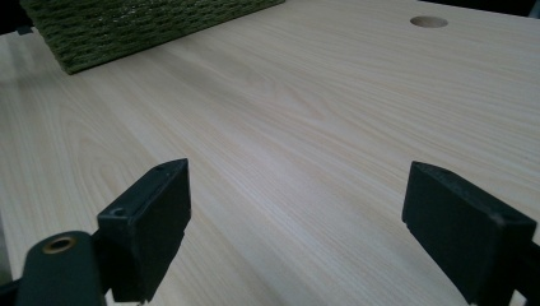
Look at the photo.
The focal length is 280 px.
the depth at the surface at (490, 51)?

0.317 metres

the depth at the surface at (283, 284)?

0.149 metres

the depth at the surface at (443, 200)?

0.078 metres

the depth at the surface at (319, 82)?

0.296 metres

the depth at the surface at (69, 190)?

0.212 metres

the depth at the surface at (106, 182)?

0.214 metres

